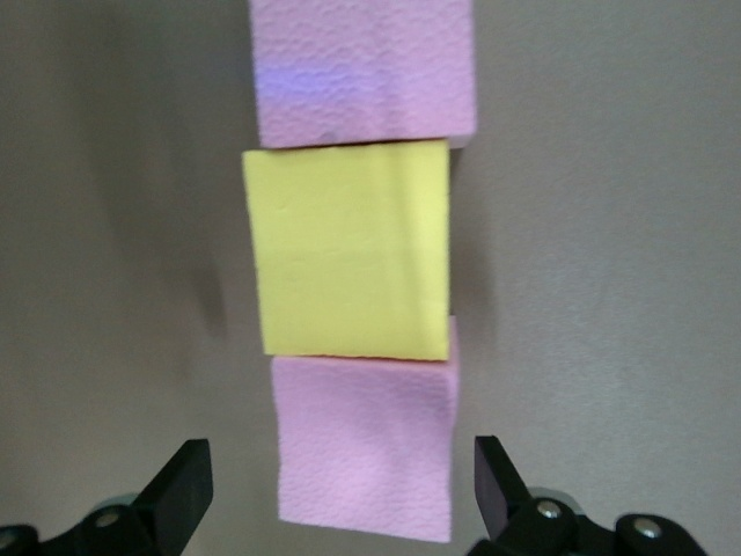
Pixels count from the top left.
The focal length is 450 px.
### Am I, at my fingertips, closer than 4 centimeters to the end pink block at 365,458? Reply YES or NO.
YES

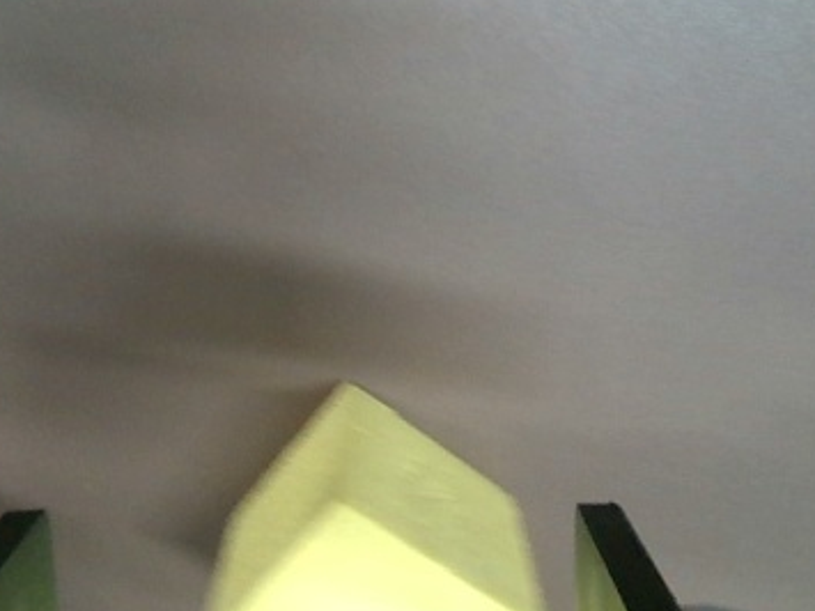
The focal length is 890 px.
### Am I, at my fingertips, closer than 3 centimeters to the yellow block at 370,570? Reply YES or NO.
NO

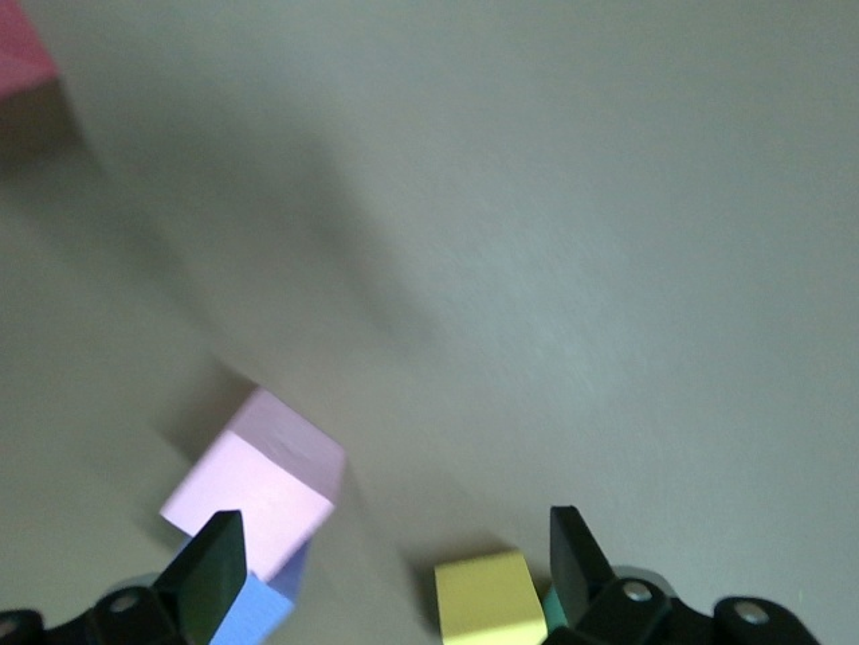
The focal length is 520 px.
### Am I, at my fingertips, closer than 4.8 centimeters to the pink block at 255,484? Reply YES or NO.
NO

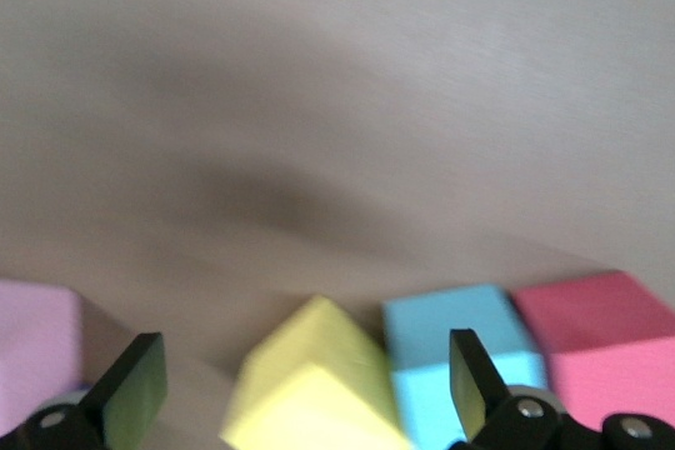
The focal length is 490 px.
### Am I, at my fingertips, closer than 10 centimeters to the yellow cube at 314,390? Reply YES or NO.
YES

